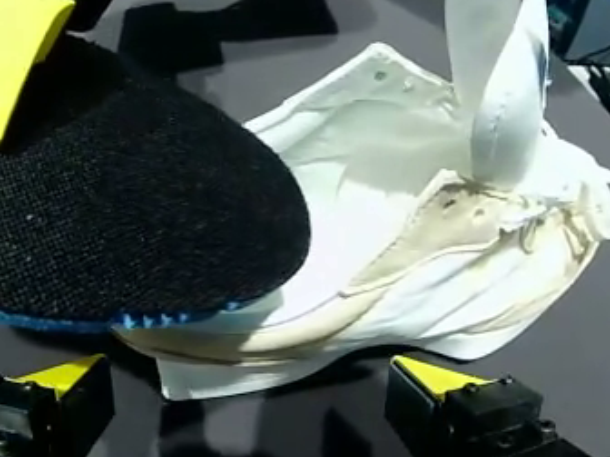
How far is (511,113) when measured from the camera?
8.0 cm

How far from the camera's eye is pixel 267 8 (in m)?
0.355

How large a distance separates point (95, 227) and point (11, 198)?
18 millimetres

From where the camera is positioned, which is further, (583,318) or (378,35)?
(378,35)

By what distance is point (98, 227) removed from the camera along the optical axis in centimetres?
6.6

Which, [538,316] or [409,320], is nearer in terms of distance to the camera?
[409,320]

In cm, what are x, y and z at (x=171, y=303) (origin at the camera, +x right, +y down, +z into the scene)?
(-2.5, 1.4, 6.9)

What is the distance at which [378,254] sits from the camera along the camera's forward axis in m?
0.106

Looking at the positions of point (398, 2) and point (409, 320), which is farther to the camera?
point (398, 2)

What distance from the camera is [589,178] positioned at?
0.468ft

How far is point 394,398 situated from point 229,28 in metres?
0.347

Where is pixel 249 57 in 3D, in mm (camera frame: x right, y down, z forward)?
(-45, -148, 306)

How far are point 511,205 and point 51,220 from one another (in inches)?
5.09

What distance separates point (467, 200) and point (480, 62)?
51 mm

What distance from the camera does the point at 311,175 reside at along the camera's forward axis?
6.41 inches

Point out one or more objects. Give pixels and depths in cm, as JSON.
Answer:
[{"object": "shoe", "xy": [425, 247], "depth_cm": 10.8}, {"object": "insole", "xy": [8, 191], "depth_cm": 5.5}]

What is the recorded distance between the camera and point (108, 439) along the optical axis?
15.4cm

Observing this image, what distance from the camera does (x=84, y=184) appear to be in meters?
0.069
